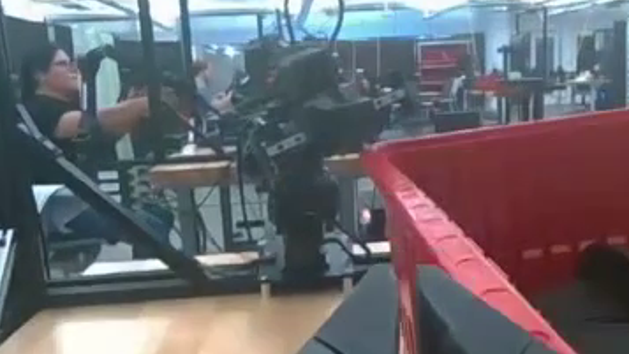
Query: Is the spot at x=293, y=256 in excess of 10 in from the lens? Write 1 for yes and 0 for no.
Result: 1
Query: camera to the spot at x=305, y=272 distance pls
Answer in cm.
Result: ~75.6 cm
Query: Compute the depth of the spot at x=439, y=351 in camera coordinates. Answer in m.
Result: ~0.084 m
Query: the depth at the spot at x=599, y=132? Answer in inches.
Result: ~23.0 in
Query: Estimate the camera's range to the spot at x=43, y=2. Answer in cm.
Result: ~446.2 cm
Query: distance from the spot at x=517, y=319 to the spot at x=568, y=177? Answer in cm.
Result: ~49.1 cm
